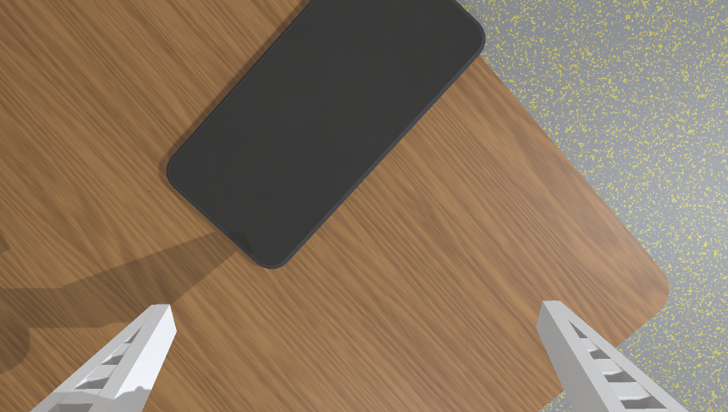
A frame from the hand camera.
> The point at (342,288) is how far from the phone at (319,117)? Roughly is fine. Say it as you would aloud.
nine centimetres
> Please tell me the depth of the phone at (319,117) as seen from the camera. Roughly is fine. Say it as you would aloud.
twenty-two centimetres
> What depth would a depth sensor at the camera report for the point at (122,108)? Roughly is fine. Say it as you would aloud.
twenty-three centimetres
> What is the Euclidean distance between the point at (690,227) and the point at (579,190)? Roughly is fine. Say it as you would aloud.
six centimetres
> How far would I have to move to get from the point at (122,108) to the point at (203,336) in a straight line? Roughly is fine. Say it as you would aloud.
twelve centimetres
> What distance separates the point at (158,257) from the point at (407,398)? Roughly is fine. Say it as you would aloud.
fifteen centimetres
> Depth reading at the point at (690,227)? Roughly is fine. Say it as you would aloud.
twenty-three centimetres
